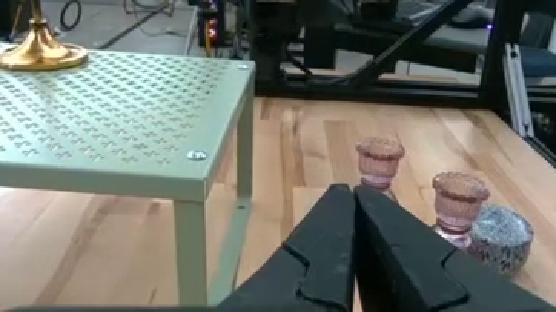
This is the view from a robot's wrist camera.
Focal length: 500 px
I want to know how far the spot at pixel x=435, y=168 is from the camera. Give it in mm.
That's 535 millimetres.

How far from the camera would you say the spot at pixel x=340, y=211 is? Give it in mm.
91 millimetres, roughly.

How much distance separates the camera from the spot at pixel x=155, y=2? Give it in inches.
The spot at pixel x=155, y=2 sits about 142.8 inches away.

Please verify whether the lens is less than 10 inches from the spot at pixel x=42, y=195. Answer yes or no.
No

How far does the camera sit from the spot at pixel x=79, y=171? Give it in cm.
I'd estimate 23.3 centimetres.

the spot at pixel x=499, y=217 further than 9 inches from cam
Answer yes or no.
Yes

